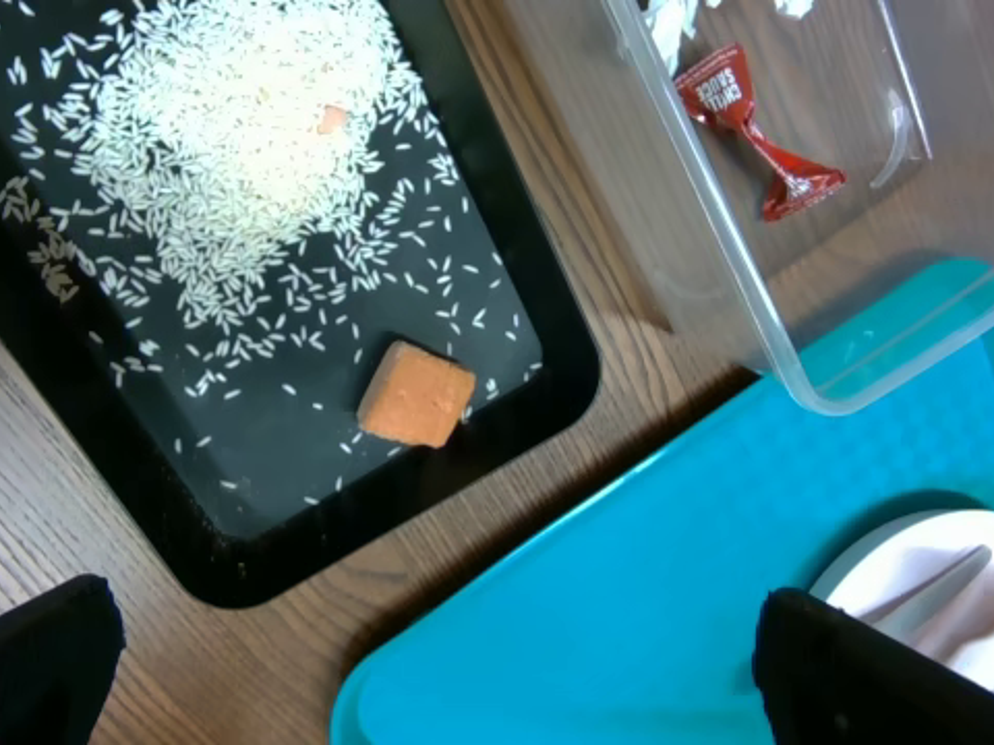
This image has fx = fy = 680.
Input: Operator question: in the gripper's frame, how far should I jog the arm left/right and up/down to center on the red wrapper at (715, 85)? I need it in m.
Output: It's 0.115 m right and 0.058 m up in the gripper's frame.
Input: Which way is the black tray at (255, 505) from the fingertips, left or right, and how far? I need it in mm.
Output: Maybe 80 mm left.
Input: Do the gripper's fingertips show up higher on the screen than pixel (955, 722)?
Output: Yes.
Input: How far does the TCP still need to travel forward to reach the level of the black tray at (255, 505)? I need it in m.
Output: Looks like 0.167 m.
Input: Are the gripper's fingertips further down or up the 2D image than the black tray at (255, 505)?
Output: In the 2D image, the gripper's fingertips appear further down.
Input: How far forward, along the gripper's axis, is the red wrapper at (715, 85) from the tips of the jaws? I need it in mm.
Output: Approximately 232 mm.
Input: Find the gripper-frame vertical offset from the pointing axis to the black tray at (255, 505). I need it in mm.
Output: In the gripper's frame, the vertical correction needed to align with the black tray at (255, 505) is 108 mm down.
